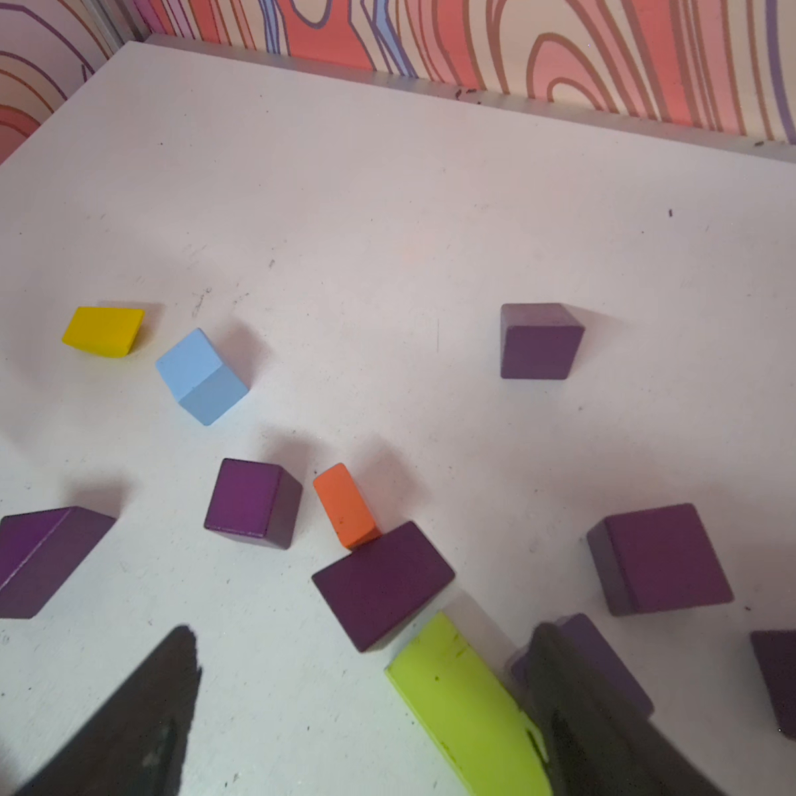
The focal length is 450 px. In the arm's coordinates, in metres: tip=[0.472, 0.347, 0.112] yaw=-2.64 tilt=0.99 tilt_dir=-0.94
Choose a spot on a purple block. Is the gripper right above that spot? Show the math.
Purple block: at (383, 585)
Spot straight below the gripper: (406, 659)
Gap right in the picture: about -0.007 m
Gap up in the picture: about 0.022 m
Picture right, in the arm's axes = (cos(yaw), sin(yaw)) = (cos(-2.64), sin(-2.64)) = (-0.877, -0.481)
Picture up, in the arm's axes = (-sin(yaw), cos(yaw)) = (0.481, -0.877)
Move = gap right * picture right + gap up * picture up = -0.007 * (-0.877, -0.481) + 0.022 * (0.481, -0.877) = (0.017, -0.016) m
Goal = tip + move = (0.472, 0.347) + (0.017, -0.016) = (0.489, 0.331) m
Length of the move = sqrt(0.017^2 + (-0.016)^2) = 0.023 m
Lined up (within 0.02 m)? 0.023 >= 0.02, so no
